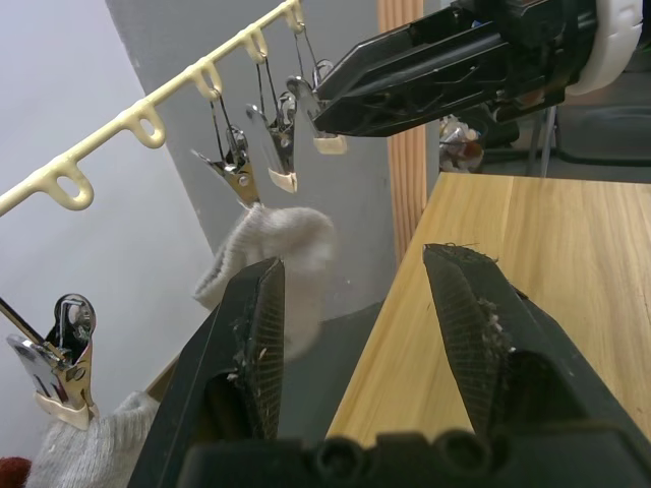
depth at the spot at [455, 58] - 13.3 centimeters
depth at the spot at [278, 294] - 9.2 centimeters
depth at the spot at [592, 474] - 5.0 centimeters
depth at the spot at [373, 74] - 14.1 centimeters
